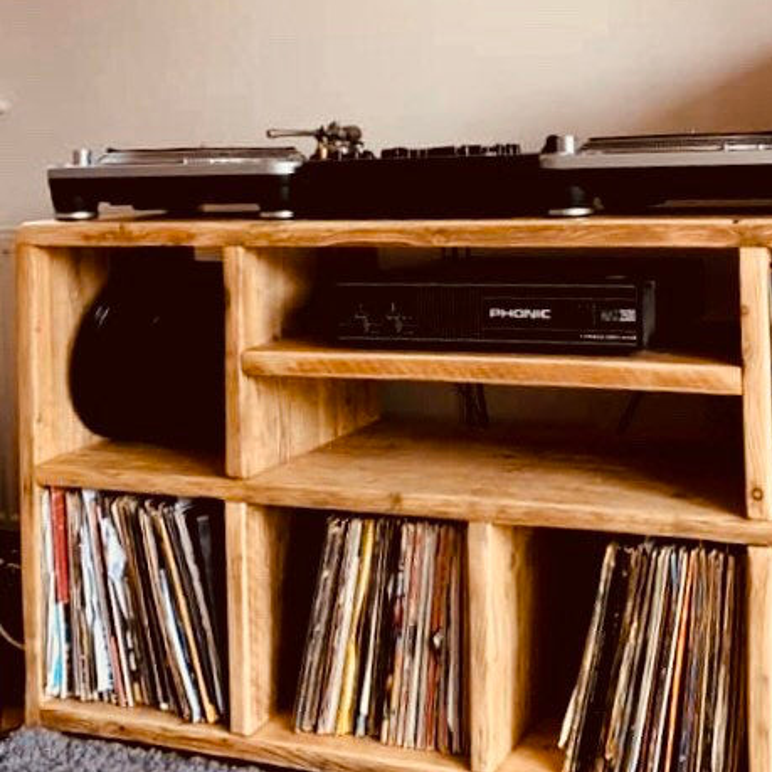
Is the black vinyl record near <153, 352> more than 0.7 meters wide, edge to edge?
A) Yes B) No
B
